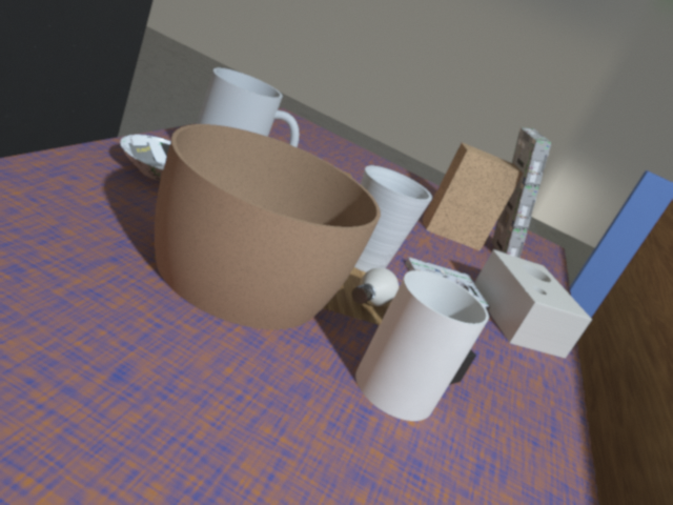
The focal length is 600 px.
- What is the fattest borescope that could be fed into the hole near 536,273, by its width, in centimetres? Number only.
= 3.7
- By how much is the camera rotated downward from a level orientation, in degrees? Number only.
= 23
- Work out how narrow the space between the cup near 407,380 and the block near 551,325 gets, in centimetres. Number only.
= 17.8
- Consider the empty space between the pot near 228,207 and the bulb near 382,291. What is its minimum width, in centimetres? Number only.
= 2.0
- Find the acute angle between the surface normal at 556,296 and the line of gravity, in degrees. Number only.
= 0
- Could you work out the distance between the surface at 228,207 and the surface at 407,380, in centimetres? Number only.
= 17.6
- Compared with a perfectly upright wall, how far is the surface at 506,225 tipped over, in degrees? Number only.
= 16
